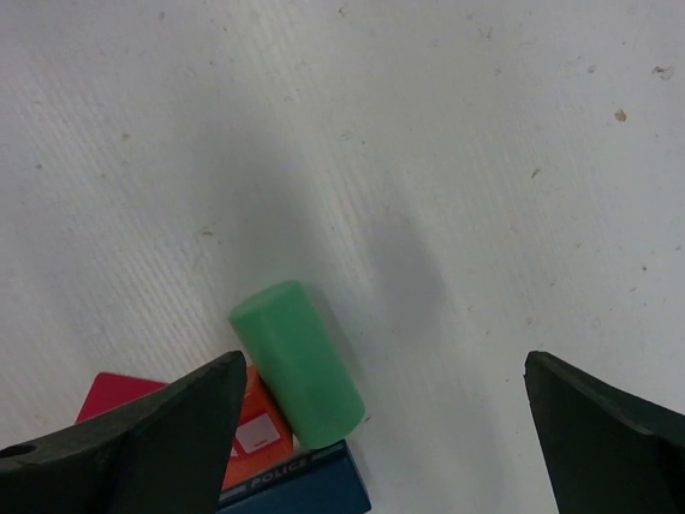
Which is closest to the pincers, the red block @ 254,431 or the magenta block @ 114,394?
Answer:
red block
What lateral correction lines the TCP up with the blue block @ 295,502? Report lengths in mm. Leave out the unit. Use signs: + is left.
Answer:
39
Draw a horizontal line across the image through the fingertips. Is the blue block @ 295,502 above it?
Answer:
no
